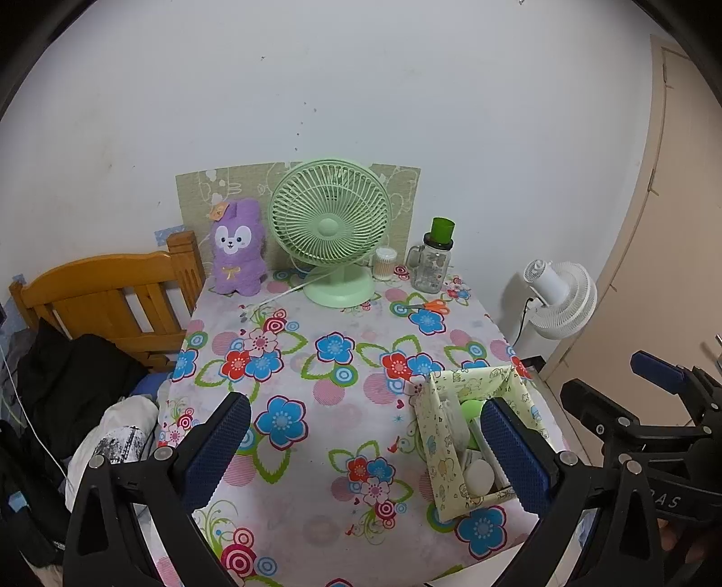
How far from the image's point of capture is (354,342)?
55.0cm

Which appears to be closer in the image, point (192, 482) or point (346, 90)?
point (192, 482)

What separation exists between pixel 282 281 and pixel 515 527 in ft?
2.35

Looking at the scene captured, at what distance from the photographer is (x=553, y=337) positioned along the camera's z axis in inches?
30.61

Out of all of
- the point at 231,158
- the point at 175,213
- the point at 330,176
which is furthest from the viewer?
the point at 175,213

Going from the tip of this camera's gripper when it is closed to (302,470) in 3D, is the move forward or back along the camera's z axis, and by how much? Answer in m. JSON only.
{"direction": "forward", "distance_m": 0.216}

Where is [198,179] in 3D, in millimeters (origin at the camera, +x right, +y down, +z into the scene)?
(-389, -320, 509)

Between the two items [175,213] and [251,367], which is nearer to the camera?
[251,367]

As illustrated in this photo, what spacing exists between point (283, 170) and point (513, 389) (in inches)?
25.17

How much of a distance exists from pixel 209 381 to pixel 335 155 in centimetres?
54.6

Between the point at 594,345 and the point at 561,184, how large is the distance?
84.9 centimetres

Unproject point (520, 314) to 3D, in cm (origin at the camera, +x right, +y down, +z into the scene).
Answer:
(69.2, -0.2, 109.3)

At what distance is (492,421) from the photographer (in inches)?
3.94

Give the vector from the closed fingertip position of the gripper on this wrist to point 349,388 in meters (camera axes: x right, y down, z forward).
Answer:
(-0.024, 0.090, 0.337)

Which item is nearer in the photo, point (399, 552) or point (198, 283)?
point (399, 552)

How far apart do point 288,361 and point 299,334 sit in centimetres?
7.3

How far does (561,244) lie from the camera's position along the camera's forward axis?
868mm

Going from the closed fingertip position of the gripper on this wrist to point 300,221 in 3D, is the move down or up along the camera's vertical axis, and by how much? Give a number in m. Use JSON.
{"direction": "up", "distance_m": 0.194}

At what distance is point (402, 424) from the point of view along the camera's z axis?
420 mm

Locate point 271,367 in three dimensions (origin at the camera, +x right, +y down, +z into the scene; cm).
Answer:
(-16.9, 9.5, 48.1)

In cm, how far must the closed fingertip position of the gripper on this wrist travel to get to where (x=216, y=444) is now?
7.3

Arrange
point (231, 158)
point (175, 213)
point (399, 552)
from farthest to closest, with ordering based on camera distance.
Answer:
point (175, 213)
point (231, 158)
point (399, 552)

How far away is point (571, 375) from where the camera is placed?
3.928 ft

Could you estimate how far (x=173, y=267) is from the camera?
1.908 feet

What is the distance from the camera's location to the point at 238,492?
30.3 centimetres

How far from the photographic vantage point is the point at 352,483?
340 millimetres

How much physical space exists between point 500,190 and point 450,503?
0.79m
